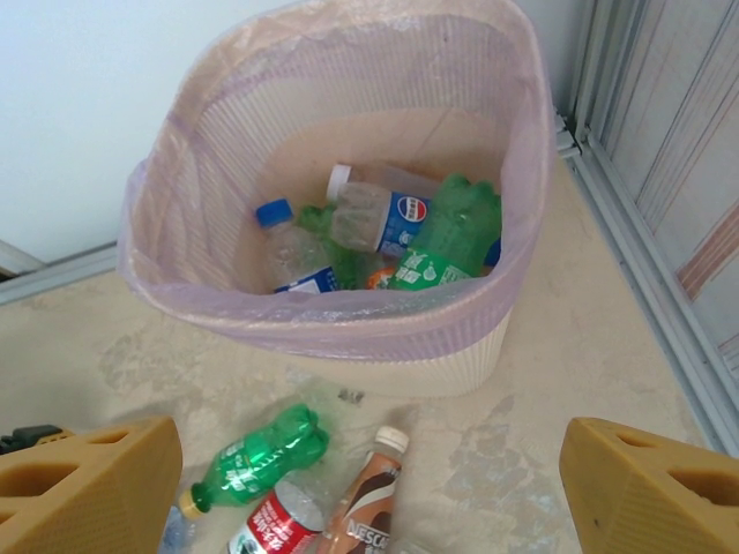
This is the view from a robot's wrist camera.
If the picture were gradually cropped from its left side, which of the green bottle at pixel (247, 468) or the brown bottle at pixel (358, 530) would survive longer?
The brown bottle.
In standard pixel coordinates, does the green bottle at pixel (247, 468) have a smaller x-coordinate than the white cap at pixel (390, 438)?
Yes.
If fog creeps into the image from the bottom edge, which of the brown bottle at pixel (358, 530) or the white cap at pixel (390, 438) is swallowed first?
The brown bottle.
